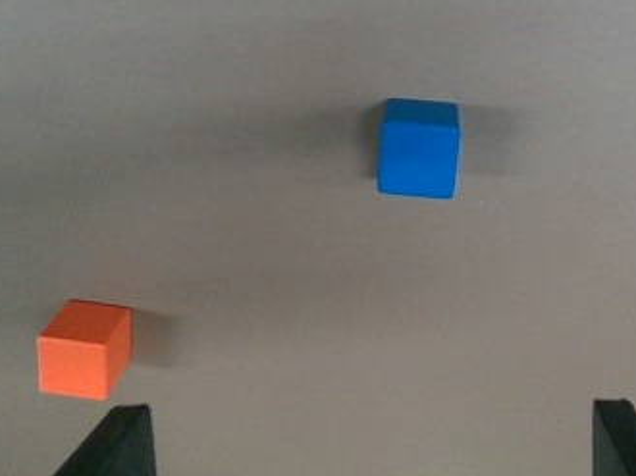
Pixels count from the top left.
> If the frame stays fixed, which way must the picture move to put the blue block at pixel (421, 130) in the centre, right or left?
left
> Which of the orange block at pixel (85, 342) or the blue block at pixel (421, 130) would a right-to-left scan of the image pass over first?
the blue block
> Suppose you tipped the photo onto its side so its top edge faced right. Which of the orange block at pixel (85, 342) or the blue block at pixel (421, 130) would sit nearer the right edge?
the blue block
